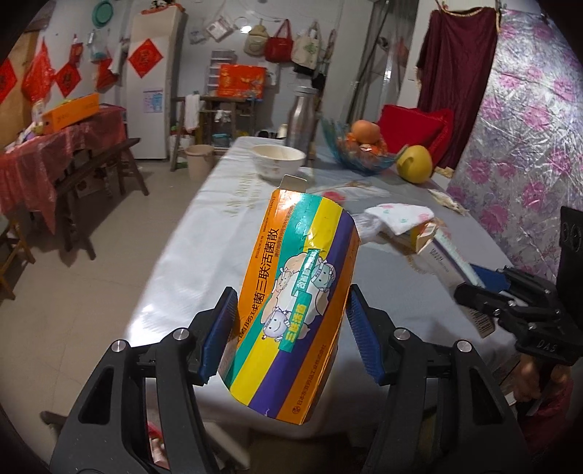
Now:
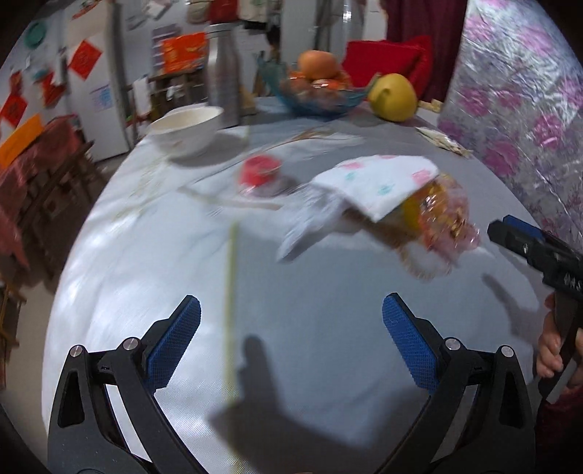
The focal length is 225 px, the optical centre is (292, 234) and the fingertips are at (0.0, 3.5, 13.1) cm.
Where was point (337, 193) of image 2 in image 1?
[379, 219]
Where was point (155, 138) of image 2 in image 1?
[259, 160]
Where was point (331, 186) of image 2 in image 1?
[376, 215]
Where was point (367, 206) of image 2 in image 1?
[394, 227]
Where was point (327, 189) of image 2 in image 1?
[373, 216]
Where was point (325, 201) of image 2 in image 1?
[371, 223]
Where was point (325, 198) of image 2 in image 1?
[371, 221]
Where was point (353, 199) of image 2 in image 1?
[387, 223]
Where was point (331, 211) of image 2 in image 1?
[374, 228]
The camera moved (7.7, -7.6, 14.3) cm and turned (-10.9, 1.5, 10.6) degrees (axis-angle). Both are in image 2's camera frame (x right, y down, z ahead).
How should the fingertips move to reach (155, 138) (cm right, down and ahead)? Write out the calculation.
Same point in image 1: (259, 160)
Lens distortion: too large to triangulate
Estimated depth ~ 23.8 cm
Right of the camera ~ -18.2 cm
Down from the camera ~ -12.7 cm
From the fingertips = (right, down, depth) - fingertips = (-18.2, -12.7, 23.8) - (0.0, 3.5, 13.1) = (-18.2, -16.2, 10.7) cm
If I closed now, would that point be between the fingertips? no
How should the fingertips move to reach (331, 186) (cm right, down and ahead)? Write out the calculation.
Same point in image 1: (376, 215)
Lens distortion: too large to triangulate
Estimated depth ~ 18.6 cm
Right of the camera ~ 3.3 cm
Down from the camera ~ -4.1 cm
From the fingertips = (right, down, depth) - fingertips = (3.3, -4.1, 18.6) - (0.0, 3.5, 13.1) = (3.3, -7.6, 5.5) cm
If I closed now, would that point be between the fingertips? no
